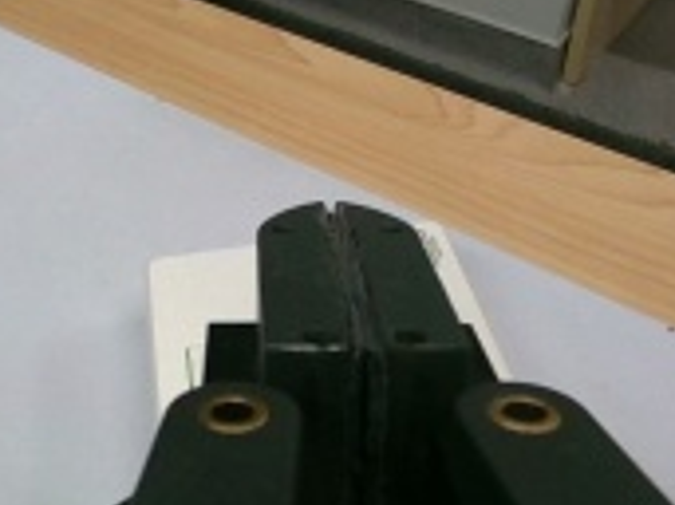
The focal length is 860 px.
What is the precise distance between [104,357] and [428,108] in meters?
0.187

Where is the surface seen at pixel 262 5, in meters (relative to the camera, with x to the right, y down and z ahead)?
(-0.139, -0.452, 1.549)

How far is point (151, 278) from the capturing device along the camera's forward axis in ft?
0.758

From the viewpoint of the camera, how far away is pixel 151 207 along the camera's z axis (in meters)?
0.289

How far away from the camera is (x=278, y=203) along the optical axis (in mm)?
291

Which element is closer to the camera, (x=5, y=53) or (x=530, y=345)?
(x=530, y=345)

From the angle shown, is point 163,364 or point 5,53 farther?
point 5,53

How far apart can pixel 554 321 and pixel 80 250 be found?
0.148 meters

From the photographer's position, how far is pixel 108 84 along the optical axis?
13.36 inches

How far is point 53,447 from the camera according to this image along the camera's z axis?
0.221 meters

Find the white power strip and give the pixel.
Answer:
[211,313]

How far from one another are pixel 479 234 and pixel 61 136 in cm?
15.9

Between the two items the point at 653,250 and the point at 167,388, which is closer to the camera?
the point at 167,388

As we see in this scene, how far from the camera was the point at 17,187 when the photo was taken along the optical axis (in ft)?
0.964

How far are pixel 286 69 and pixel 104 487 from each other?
0.229 metres

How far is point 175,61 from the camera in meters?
0.390

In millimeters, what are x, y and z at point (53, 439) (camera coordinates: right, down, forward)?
(-75, 49, 222)

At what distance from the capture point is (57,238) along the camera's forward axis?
0.276m
